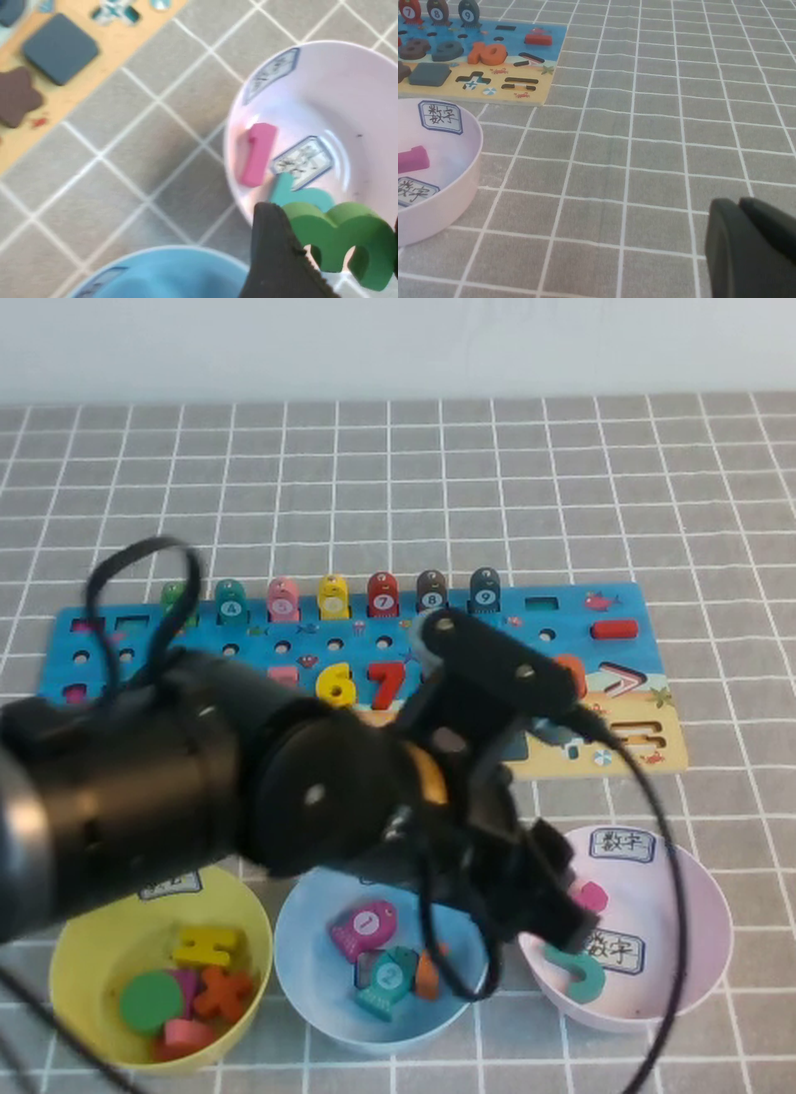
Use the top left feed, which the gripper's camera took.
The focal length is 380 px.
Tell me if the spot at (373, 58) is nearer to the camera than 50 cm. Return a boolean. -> True
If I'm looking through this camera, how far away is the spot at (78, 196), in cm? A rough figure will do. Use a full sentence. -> The camera is separated from the spot at (78, 196) by 22 cm.
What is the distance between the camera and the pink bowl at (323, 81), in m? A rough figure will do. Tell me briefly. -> The pink bowl at (323, 81) sits 0.23 m from the camera.
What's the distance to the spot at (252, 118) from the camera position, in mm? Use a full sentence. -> Relative to the camera, the spot at (252, 118) sits at a depth of 231 mm.
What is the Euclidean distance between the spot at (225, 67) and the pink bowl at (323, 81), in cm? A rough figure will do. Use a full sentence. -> In the real scene, the spot at (225, 67) and the pink bowl at (323, 81) are separated by 6 cm, point to point.
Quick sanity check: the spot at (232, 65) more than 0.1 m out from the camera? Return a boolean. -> True
